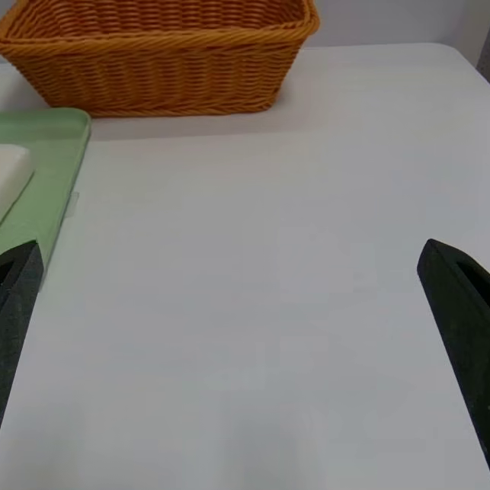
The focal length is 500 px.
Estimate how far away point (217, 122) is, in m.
0.48
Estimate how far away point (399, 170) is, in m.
0.41
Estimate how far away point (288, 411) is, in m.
0.26
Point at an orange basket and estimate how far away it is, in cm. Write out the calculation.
Pixel: (119, 58)
Opposite edges: (5, 58), (294, 58)
Apparent size = 294 - 5 = 289 px
Physical size ≈ 25.5 cm
Depth = focal length × physical size / apparent size = 500 × 25.5 / 289 = 44.1 cm
